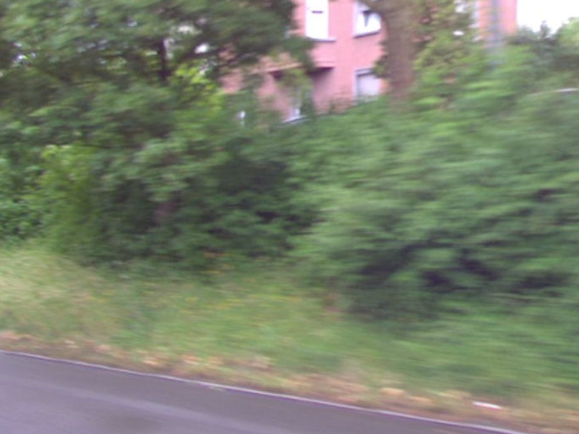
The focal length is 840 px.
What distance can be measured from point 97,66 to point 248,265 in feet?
12.3

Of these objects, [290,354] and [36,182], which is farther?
[36,182]

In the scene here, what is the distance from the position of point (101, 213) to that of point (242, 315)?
6.48 metres

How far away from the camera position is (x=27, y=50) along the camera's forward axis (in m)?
15.5

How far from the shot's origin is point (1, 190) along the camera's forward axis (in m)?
20.6

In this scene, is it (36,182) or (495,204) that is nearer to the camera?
(495,204)

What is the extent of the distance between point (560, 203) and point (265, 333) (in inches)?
177

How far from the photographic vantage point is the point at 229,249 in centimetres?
1311

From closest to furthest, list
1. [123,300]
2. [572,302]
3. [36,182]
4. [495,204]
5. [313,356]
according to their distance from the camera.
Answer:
[572,302], [495,204], [313,356], [123,300], [36,182]

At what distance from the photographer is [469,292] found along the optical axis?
8535 millimetres

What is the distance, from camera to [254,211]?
13.2 meters

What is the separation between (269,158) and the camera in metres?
12.5

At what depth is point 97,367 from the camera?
38.7 feet

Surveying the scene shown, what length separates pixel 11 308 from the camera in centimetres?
1554

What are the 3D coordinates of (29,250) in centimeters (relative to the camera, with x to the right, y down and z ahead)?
(-548, 71, 1959)

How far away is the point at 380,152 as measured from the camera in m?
10.3

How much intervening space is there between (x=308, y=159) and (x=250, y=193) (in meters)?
2.44

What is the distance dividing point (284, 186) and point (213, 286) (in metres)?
2.10

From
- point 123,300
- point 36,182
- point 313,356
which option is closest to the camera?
point 313,356

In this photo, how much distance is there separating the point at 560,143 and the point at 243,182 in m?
5.95

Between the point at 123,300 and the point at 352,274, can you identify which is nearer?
the point at 352,274

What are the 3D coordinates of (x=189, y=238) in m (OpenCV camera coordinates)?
(-1.44, 0.33, 13.15)

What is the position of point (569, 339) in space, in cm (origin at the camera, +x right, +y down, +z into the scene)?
(247, 105, 714)
